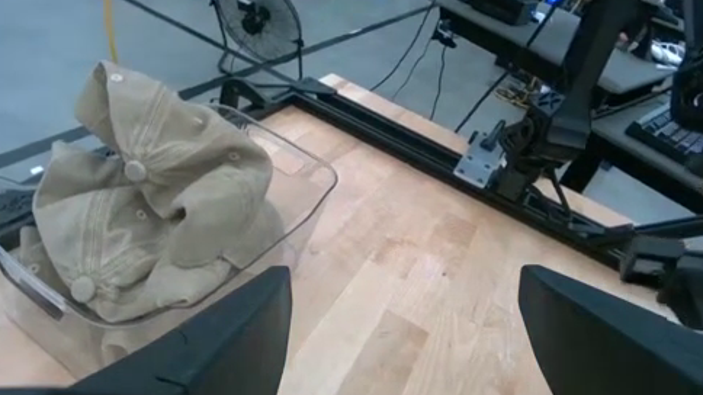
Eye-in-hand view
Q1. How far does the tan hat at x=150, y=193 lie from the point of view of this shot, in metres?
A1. 0.357 metres

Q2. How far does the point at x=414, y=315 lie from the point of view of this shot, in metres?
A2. 0.487 metres

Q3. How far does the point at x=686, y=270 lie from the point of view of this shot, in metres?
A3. 0.336 metres

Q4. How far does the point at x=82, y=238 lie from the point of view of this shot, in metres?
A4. 0.331 metres

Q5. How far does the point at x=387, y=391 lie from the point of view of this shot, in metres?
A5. 0.410 metres

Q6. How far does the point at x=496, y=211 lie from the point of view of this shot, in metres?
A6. 0.690 metres

